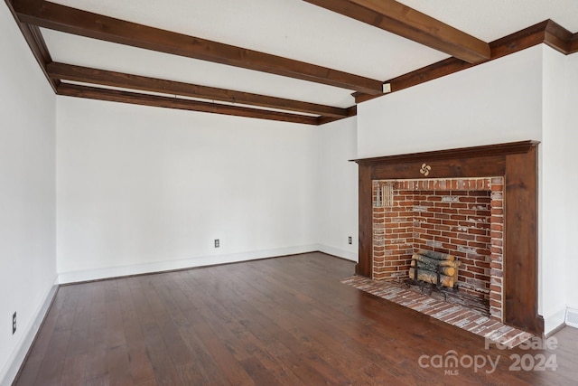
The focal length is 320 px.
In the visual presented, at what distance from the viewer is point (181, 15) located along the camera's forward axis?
237cm

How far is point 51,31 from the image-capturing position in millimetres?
2613

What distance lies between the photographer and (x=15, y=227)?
224 cm

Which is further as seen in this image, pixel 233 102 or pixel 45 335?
pixel 233 102

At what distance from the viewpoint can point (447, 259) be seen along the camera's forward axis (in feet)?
11.8

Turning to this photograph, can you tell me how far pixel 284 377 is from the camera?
207cm

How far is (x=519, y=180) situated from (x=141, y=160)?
4.45 metres

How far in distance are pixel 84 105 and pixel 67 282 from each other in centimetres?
229

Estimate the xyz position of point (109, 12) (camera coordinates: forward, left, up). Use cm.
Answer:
(230, 131, 132)

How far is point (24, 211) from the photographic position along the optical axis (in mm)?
2479

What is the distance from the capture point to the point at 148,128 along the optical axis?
4516 mm

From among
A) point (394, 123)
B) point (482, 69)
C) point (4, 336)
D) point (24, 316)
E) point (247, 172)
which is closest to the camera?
point (4, 336)

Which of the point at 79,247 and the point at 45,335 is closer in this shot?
the point at 45,335

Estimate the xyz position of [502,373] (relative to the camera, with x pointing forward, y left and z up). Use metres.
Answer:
(2.10, -1.42, -1.20)

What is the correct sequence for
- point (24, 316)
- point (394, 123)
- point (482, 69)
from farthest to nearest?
1. point (394, 123)
2. point (482, 69)
3. point (24, 316)

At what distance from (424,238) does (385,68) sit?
218 cm

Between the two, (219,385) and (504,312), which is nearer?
(219,385)

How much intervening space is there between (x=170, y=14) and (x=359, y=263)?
3.56 meters

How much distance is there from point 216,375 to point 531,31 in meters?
3.58

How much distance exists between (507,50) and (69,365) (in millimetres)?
4314

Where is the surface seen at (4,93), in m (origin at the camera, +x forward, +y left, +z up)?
(2.03, 1.83, 0.64)

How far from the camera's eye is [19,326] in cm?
231

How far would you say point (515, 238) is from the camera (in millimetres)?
2730
